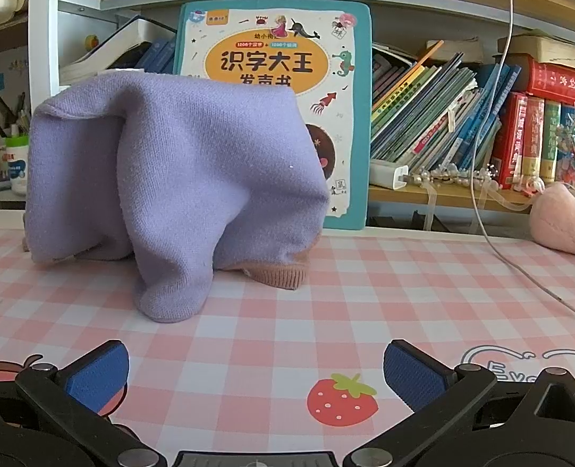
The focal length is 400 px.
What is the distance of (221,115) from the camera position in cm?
23.3

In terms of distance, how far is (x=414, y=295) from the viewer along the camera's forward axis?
0.307 metres

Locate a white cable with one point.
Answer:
(526,274)

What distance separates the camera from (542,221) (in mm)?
410

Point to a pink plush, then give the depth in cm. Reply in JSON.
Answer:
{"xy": [568, 222], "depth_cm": 38.7}

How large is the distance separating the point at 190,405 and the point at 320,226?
0.184 metres

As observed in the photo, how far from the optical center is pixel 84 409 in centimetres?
6.4

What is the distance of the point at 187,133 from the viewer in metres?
0.225

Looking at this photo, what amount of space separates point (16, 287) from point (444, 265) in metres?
0.390

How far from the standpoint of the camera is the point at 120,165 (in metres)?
0.222

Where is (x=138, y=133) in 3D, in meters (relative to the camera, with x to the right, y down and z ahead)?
(-0.084, -0.058, 0.210)

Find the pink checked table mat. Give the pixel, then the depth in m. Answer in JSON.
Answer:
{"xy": [374, 299], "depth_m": 0.299}

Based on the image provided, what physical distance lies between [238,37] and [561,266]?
0.459 metres

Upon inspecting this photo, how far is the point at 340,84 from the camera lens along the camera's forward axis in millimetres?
435

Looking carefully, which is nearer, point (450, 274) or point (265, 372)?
point (265, 372)

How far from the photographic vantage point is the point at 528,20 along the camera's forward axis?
17.38 inches

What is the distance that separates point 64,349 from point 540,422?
0.250m

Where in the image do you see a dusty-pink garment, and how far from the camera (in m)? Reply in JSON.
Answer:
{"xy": [284, 275], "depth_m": 0.306}

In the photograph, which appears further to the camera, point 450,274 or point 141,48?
point 141,48

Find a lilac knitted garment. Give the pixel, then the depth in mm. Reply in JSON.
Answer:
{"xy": [183, 171], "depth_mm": 233}

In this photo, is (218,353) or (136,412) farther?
(218,353)

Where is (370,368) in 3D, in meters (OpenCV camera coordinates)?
(0.050, 0.079, 0.220)

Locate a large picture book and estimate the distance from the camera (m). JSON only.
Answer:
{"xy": [273, 70], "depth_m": 0.439}
